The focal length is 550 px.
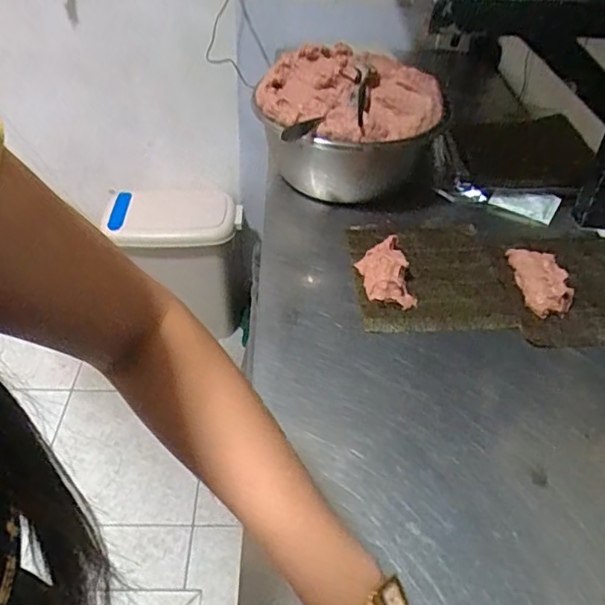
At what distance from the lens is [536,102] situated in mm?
909

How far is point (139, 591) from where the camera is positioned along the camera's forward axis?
119.2 centimetres

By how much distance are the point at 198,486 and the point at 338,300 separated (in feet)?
2.82

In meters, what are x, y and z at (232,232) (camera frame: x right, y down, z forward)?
(-0.186, -0.186, 1.480)

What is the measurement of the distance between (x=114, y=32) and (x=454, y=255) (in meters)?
1.09

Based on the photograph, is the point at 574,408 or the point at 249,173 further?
the point at 249,173

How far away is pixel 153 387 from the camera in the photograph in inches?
13.35

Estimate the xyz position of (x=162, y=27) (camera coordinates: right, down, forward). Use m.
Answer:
(-0.352, -0.692, 1.394)

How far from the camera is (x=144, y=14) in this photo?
1.36 m

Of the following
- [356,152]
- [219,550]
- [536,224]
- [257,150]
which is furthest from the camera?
[257,150]

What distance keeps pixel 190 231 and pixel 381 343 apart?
1.02 m

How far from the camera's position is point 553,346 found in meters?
0.64

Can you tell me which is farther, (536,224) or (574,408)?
(536,224)

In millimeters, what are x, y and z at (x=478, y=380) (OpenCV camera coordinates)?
(191, 84, 599)

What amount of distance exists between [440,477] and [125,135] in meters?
1.31

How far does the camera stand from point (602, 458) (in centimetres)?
53.0

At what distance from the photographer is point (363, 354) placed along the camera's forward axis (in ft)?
2.04

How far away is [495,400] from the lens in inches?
22.85

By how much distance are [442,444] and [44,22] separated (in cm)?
135.0

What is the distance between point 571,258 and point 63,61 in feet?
4.13

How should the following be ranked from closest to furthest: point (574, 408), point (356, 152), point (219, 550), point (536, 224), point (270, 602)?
point (270, 602) → point (574, 408) → point (356, 152) → point (536, 224) → point (219, 550)

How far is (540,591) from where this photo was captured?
442mm

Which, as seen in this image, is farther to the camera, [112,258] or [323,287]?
[323,287]
